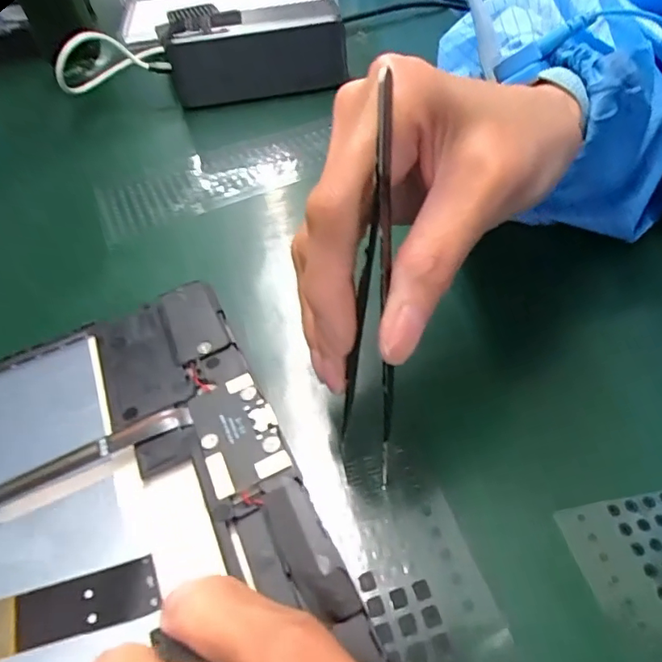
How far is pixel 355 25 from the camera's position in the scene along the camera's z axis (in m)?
0.481

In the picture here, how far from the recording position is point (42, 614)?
12.1 centimetres

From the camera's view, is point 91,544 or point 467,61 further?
point 467,61

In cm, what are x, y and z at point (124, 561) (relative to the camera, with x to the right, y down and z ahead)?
(-5.1, 5.8, 12.7)

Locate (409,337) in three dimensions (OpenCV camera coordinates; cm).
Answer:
(2.1, 0.2, 13.6)

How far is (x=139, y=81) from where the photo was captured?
39.1 cm

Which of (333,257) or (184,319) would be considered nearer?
(333,257)

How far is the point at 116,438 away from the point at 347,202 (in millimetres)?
94

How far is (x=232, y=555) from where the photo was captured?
0.401ft

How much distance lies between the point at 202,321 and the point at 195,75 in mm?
279

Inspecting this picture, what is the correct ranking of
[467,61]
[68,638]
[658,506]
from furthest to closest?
1. [467,61]
2. [658,506]
3. [68,638]

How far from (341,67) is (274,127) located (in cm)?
7.9

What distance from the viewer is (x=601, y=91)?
171 mm

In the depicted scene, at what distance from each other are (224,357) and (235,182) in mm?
171

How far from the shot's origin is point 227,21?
1.135ft

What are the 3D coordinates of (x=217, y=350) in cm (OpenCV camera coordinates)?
(-3.7, 0.7, 16.8)

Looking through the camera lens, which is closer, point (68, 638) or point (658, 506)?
point (68, 638)

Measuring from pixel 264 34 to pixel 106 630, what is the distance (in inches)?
14.47

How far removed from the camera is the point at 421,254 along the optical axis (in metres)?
0.134

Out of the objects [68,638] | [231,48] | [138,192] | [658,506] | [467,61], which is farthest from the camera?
[231,48]

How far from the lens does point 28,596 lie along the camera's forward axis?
12.5 cm

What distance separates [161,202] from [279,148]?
87mm

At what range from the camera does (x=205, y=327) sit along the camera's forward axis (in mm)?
176
